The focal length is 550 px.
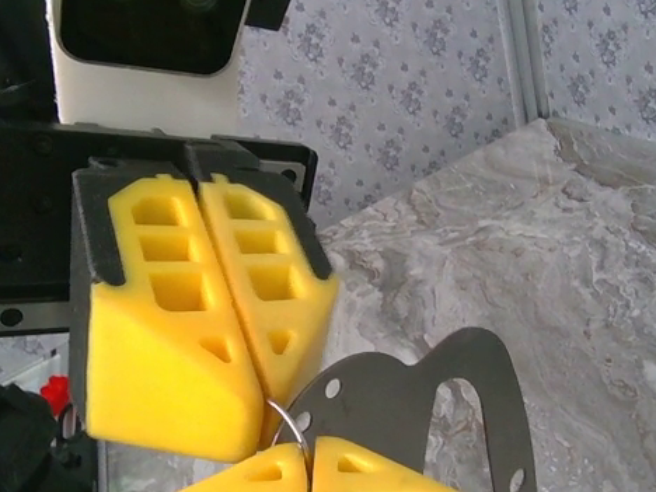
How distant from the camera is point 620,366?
439 mm

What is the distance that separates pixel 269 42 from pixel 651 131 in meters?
0.492

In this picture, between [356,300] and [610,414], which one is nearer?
[610,414]

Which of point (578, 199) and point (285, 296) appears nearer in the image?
point (285, 296)

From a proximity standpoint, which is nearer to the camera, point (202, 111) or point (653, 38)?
point (202, 111)

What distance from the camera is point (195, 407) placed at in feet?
0.307

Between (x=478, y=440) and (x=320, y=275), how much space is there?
0.355 metres

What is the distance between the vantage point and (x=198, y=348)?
0.309 feet

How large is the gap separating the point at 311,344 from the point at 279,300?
0.011 meters

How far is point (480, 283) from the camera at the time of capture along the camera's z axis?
573 mm

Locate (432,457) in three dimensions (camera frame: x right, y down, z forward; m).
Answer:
(0.081, 0.165, 0.425)

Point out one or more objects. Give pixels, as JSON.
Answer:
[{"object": "wire", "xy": [288, 419]}]

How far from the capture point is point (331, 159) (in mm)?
797

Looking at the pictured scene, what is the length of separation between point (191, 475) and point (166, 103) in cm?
42.6

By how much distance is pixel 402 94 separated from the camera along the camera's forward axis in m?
0.801

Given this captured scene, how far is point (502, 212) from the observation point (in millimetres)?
666

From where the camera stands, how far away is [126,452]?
21.17 inches

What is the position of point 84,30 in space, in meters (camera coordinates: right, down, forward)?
(-0.059, -0.052, 0.130)
